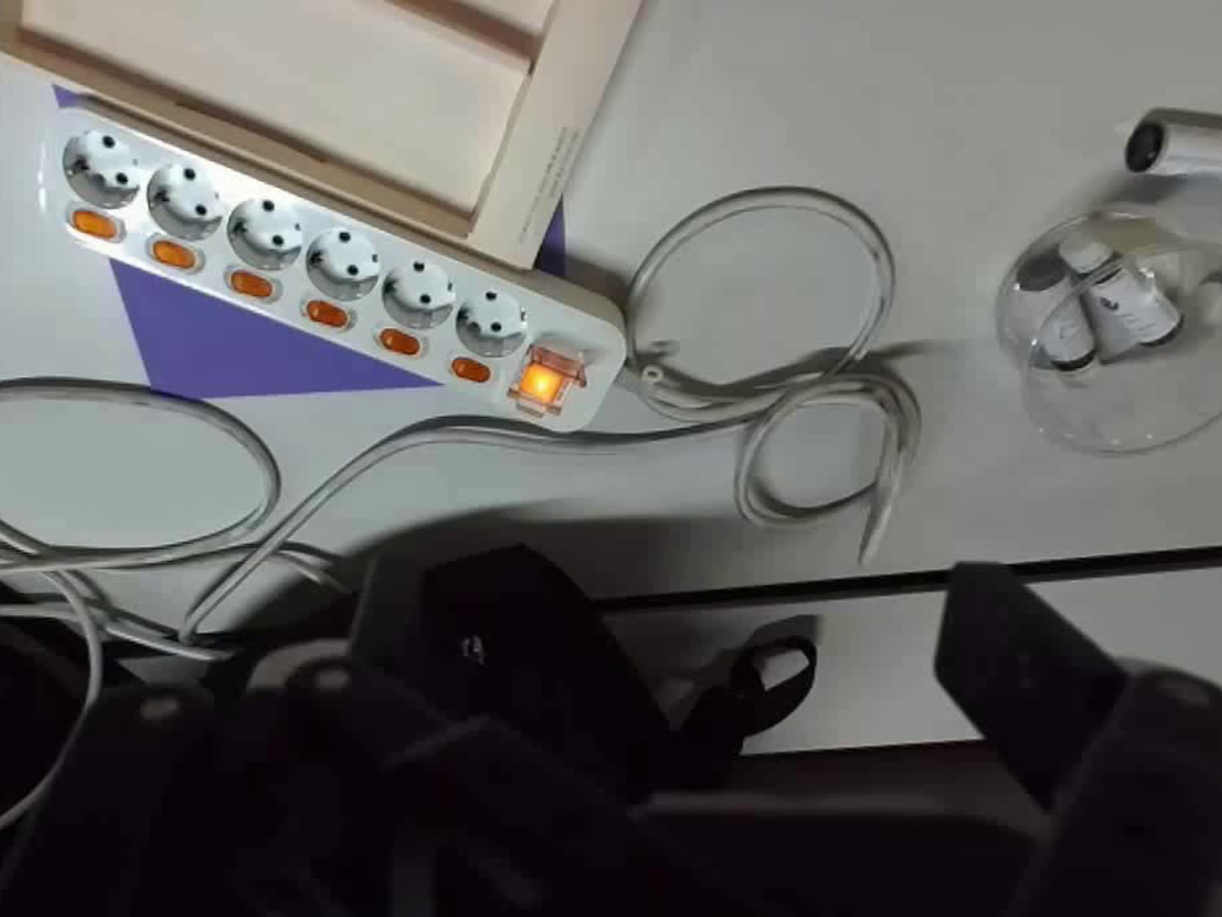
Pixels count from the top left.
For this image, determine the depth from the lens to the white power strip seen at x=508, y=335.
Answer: 54 cm.
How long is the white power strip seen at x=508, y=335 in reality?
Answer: 32 cm.
